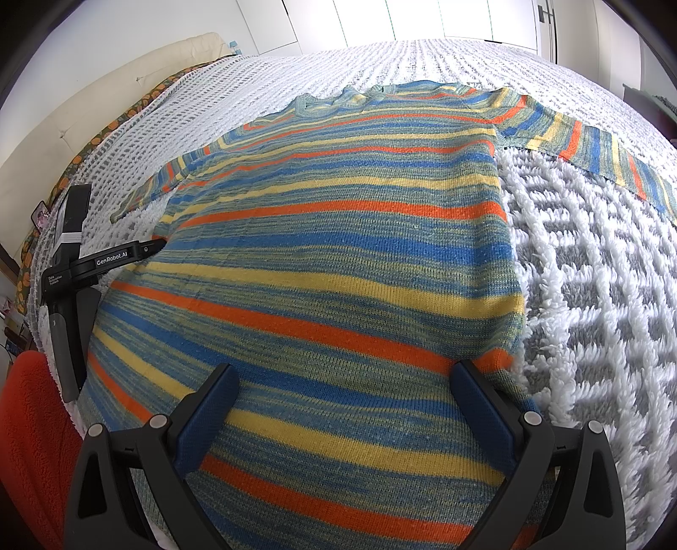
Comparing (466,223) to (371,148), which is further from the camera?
(371,148)

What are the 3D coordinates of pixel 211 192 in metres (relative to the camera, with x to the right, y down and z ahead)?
(-0.142, -0.107, 0.246)

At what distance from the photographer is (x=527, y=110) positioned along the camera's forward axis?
19.1 cm

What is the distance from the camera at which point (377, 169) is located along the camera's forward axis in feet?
0.596

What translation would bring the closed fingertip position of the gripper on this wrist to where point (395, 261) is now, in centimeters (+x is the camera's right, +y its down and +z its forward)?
(2.6, -5.2, 0.1)

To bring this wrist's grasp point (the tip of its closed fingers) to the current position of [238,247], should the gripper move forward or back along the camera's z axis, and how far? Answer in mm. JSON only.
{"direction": "forward", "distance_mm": 50}

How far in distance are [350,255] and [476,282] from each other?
0.219ft

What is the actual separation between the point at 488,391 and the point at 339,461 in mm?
63

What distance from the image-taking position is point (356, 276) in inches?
5.17

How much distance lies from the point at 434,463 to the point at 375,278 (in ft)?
0.291

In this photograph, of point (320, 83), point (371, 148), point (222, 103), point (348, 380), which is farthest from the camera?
point (222, 103)

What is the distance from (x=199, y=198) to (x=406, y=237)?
235 mm

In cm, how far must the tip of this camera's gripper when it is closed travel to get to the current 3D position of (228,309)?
7.7

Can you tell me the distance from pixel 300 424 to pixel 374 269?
0.082 m

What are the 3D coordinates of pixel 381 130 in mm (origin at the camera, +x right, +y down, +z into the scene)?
(40, -160, 223)

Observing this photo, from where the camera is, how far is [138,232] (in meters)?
0.287

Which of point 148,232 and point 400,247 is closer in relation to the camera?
point 400,247

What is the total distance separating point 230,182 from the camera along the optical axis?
0.801ft

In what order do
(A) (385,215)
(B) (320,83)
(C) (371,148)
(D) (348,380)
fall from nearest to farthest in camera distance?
(D) (348,380) → (A) (385,215) → (C) (371,148) → (B) (320,83)

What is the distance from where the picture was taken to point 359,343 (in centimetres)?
11.8

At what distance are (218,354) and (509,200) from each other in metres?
0.228

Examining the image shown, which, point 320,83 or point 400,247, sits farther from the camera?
point 320,83

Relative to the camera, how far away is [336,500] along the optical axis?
7.8 centimetres

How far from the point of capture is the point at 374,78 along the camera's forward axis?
0.407 metres

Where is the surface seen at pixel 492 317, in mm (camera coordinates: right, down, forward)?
(68, 12, 103)

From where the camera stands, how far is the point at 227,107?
1.925 ft

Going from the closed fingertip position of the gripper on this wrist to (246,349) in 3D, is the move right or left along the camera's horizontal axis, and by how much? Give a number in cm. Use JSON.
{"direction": "left", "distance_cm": 5.3}
